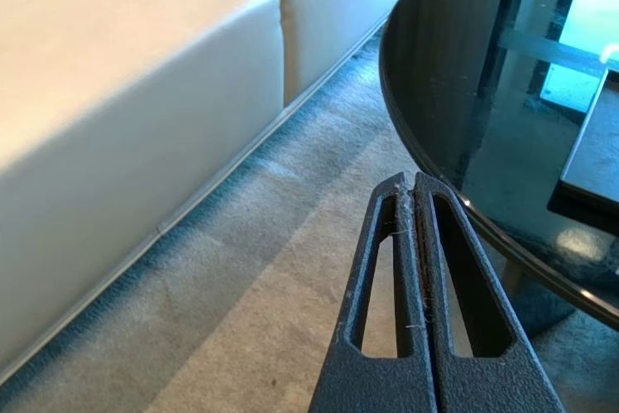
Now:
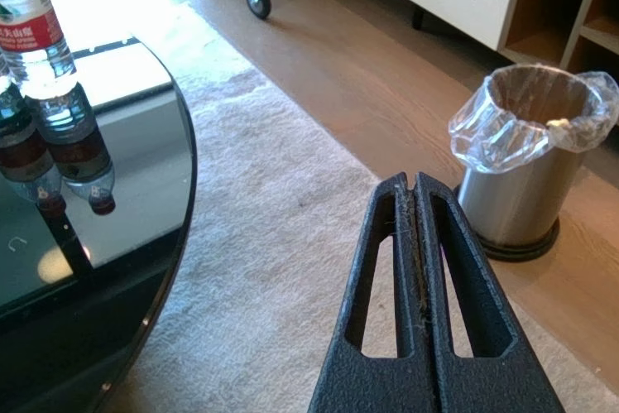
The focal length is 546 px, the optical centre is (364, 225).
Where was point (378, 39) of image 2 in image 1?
hidden
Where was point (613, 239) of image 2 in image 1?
out of view
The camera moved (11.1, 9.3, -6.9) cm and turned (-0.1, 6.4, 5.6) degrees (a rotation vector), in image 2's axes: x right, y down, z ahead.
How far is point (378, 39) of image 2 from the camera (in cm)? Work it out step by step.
Same point in image 1: hidden, so can't triangulate
Estimated depth ~ 161.4 cm
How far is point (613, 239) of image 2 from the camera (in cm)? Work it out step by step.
Same point in image 1: out of view, so can't triangulate
Estimated depth ~ 110.7 cm
